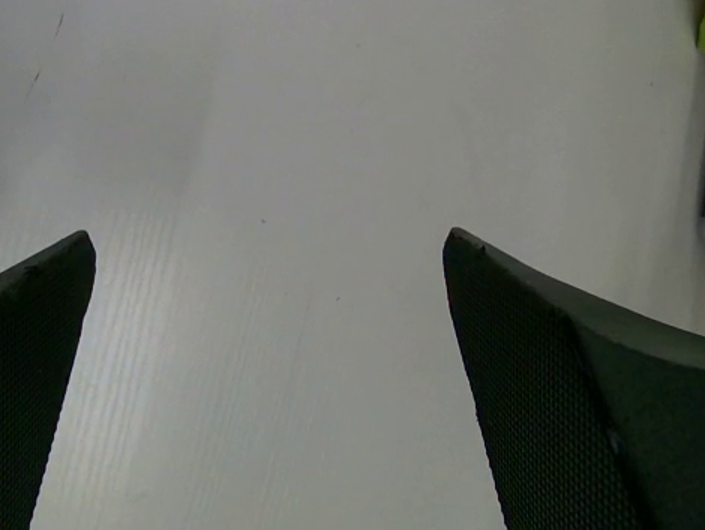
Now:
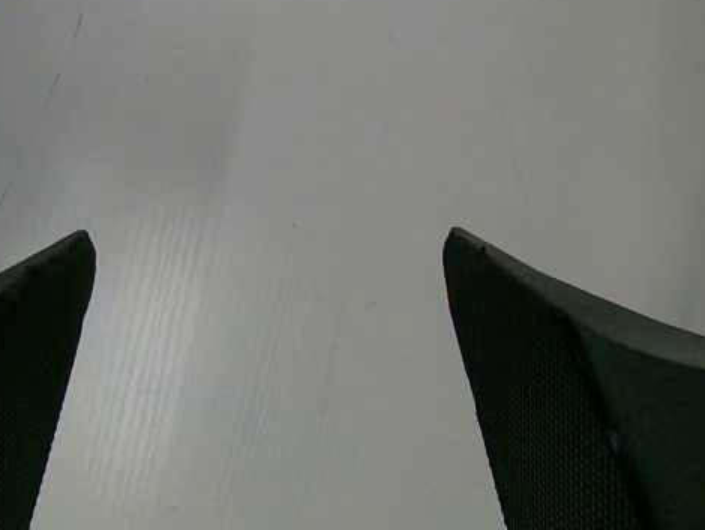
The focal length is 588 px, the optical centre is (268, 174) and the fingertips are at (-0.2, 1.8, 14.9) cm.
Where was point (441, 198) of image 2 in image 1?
[403, 200]
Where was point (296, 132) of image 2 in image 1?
[265, 133]
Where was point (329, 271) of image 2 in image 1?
[295, 266]
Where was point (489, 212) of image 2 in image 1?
[449, 213]
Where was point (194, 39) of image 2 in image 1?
[169, 41]
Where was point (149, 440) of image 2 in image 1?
[121, 428]
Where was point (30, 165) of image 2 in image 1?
[9, 160]
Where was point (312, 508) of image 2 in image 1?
[278, 497]
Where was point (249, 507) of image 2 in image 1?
[217, 495]
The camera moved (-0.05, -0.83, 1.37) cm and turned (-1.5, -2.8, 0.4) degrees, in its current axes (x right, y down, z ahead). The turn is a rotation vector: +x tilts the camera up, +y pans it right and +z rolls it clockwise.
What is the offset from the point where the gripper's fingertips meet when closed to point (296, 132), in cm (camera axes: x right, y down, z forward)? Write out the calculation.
In image 1: (265, 133)
Lens distortion: small
With the camera's turn undone = (265, 133) rotated by (1.5, 2.8, -0.4) degrees = (293, 117)
Parallax in y = 117 − 132 = -15 px
Pixels from centre = 117 − 174 = -57 px
Depth = (focal length × move down − pixels from centre × move ahead) ÷ parallax = (588 × (-0.83) − (-57) × 1.37) ÷ (-15) = (-488.04 − (-78.09)) ÷ (-15) = -409.95 ÷ (-15) = 27.3 cm
Right of the camera = (x − centre x) × depth ÷ focal length = (296 − 268) × 27.3 ÷ 588 = 1.3 cm
Down from the camera = (y − centre y) × depth ÷ focal length = (132 − 174) × 27.3 ÷ 588 = -2.0 cm
From the fingertips = (right, down, depth) − fingertips = (1.3, -2.0, 27.3) − (-0.2, 1.8, 14.9) = (1.5, -3.8, 12.4) cm
If I closed now, would that point be between the fingertips? no
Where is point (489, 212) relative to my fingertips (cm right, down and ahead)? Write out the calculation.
In image 1: (449, 213)
Lens distortion: small
With the camera's turn undone = (449, 213) rotated by (1.5, 2.8, -0.4) degrees = (481, 197)
Parallax in y = 197 − 212 = -15 px
Pixels from centre = 197 − 174 = 23 px
Depth = (focal length × move down − pixels from centre × move ahead) ÷ parallax = (588 × (-0.83) − 23 × 1.37) ÷ (-15) = (-488.04 − 31.51) ÷ (-15) = -519.55 ÷ (-15) = 34.6 cm
Right of the camera ≈ 13.2 cm
Down from the camera ≈ 2.2 cm
From the fingertips = (right, down, depth) − fingertips = (13.2, 2.2, 34.6) − (-0.2, 1.8, 14.9) = (13.4, 0.4, 19.7) cm
If I closed now, would that point be between the fingertips? no
